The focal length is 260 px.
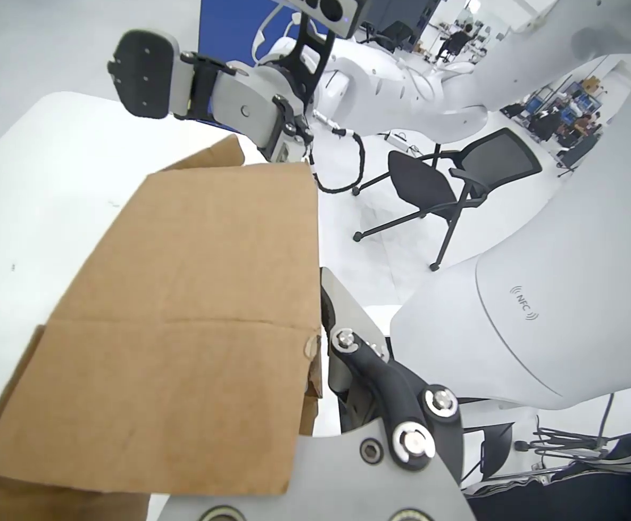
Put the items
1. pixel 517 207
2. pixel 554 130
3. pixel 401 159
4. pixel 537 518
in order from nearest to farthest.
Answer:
pixel 537 518 < pixel 401 159 < pixel 517 207 < pixel 554 130

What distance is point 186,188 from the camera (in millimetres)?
91

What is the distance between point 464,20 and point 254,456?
262.80 inches

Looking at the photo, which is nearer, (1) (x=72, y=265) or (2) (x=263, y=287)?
(2) (x=263, y=287)

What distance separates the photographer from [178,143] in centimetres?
54.0

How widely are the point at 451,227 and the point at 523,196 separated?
2708 mm

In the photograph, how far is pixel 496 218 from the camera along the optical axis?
2.55 metres

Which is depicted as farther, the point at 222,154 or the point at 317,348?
the point at 222,154

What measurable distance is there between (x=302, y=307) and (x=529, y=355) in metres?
0.31

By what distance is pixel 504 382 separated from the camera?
278mm

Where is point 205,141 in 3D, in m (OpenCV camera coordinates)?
(-0.246, -0.265, 0.570)

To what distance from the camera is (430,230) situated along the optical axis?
77.34 inches

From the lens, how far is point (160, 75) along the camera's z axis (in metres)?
0.18

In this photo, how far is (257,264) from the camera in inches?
3.00

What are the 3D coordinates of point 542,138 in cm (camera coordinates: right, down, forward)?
(418.2, -225.9, 449.7)

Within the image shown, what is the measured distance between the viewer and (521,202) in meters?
3.06

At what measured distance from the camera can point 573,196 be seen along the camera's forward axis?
9.54 inches

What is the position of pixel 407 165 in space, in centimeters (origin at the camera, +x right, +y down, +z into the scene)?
(53.5, -54.9, 149.6)

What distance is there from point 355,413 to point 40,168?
598 mm

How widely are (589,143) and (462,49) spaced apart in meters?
2.69

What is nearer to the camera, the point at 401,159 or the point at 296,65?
the point at 296,65

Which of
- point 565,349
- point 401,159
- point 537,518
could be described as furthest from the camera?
point 401,159

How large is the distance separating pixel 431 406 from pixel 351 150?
94.44 inches
